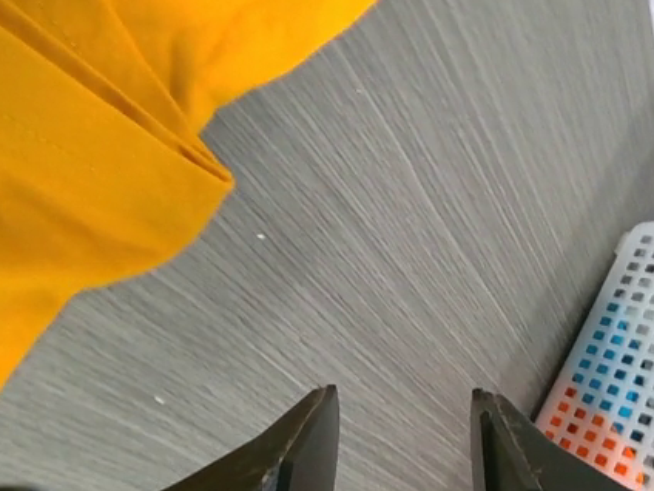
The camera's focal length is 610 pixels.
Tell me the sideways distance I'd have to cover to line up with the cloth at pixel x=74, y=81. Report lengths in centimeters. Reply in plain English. Just about 6.7 cm to the left.
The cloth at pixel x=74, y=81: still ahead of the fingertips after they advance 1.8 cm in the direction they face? yes
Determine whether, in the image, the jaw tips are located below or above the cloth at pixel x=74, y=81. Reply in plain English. In the image, the jaw tips are below the cloth at pixel x=74, y=81.
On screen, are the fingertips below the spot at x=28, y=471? No.
